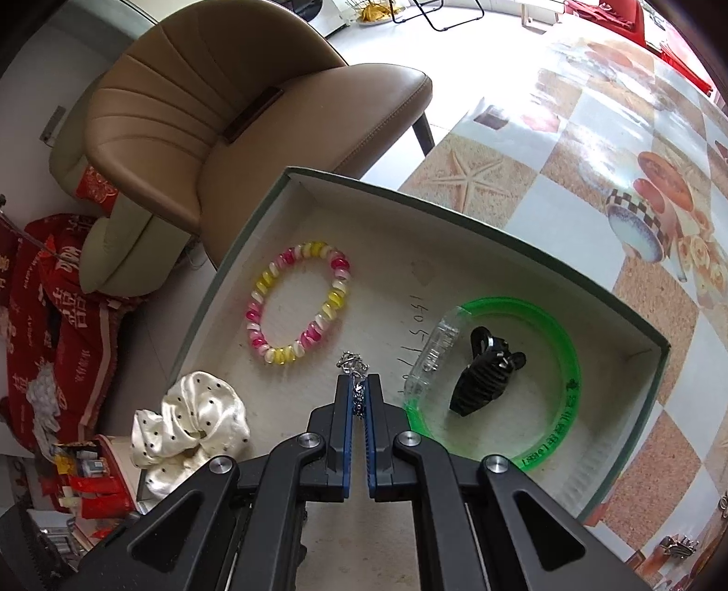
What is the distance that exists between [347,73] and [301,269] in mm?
485

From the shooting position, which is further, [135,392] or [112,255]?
[135,392]

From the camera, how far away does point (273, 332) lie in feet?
0.517

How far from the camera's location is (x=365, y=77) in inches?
15.70

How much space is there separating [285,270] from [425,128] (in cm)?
47.6

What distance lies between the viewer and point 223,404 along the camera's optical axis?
13.8 cm

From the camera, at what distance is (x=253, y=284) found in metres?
0.165

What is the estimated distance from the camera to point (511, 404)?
0.103 meters

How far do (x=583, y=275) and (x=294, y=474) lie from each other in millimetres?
113

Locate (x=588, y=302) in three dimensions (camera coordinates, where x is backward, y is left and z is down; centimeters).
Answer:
(-8.4, -8.6, 0.1)

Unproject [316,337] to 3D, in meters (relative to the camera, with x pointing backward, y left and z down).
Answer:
(-0.138, 0.023, 0.021)

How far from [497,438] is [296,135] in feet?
1.554

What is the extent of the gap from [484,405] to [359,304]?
7.6cm

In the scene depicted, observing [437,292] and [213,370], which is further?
[213,370]

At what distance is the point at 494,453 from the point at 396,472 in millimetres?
62

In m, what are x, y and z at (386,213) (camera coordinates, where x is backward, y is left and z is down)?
(-0.130, -0.011, -0.039)

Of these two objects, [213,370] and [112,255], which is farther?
[112,255]

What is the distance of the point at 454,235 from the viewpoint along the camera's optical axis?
0.113 metres

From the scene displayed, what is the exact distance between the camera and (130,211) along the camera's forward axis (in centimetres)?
77.7

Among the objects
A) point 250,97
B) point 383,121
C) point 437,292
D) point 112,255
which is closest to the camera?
point 437,292

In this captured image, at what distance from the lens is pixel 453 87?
88.0cm

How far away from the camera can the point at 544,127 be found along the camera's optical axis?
0.134 metres

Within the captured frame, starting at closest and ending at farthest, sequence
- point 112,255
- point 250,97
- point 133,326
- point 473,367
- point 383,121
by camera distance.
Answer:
point 473,367, point 383,121, point 250,97, point 112,255, point 133,326
